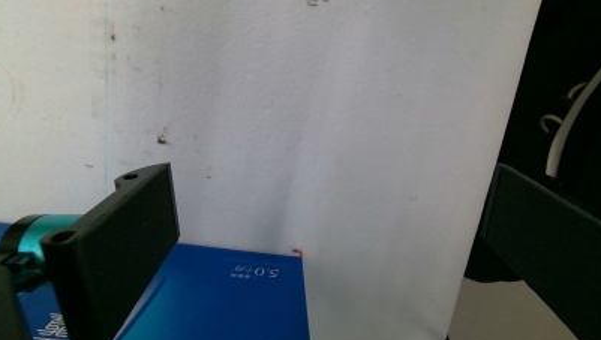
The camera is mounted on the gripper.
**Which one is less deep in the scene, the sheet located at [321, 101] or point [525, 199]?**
Comparing how far the sheet located at [321, 101] and point [525, 199] are from the camera, the nearer is point [525, 199].

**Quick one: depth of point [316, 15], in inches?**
Point [316, 15] sits 8.8 inches from the camera.

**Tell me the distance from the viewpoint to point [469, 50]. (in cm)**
The range from the camera to point [469, 50] is 23.6 centimeters.

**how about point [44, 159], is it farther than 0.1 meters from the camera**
Yes.

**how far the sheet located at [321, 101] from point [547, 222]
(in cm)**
In the real scene, the sheet located at [321, 101] and point [547, 222] are separated by 18.0 centimeters, point to point.

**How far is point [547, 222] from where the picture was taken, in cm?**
Point [547, 222] sits 7.5 centimeters from the camera.

